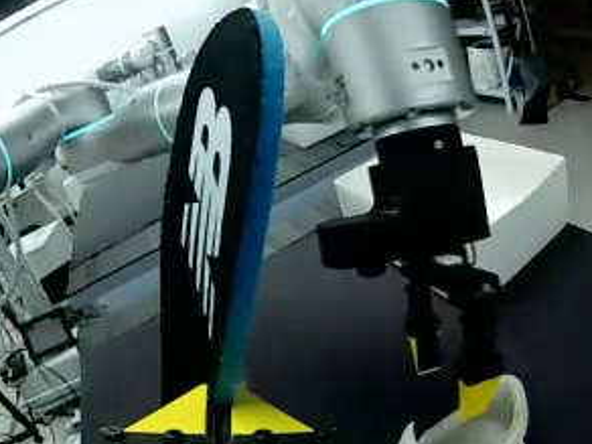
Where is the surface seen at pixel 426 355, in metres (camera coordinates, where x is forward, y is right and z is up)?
(0.338, 0.114, -0.111)

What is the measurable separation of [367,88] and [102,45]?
4.62 m

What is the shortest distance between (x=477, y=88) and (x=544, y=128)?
83.2 cm

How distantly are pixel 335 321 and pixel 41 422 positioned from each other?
1891 mm

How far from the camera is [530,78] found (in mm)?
2902

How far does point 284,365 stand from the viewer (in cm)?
67.8

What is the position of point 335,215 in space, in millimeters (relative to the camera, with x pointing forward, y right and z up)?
(1062, 99, 15)

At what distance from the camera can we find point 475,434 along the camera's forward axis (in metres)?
0.41

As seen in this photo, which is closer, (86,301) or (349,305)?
(349,305)

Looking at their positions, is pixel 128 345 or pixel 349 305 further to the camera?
pixel 128 345

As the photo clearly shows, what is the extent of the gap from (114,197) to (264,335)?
1469 millimetres

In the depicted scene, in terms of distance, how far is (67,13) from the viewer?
3739mm

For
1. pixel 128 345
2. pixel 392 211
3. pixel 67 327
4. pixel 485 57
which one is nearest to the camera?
pixel 392 211

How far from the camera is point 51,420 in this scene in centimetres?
174.8

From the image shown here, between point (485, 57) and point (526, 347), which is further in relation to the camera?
point (485, 57)

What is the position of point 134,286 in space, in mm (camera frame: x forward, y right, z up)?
(1097, -438, -179)

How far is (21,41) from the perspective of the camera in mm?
3606

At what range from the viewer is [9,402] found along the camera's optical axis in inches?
60.69

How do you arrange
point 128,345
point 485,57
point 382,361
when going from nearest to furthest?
1. point 382,361
2. point 128,345
3. point 485,57

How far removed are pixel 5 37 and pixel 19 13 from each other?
0.36 meters

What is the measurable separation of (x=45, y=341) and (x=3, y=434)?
2.354 ft

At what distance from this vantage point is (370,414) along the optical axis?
0.54 meters

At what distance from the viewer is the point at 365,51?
26.0 centimetres
